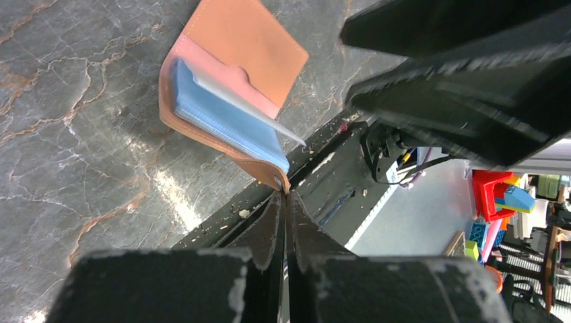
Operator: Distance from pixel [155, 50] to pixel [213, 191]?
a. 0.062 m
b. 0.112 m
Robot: b
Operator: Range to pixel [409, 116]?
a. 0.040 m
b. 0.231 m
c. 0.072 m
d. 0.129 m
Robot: d
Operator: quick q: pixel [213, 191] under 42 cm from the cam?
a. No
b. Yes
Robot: b
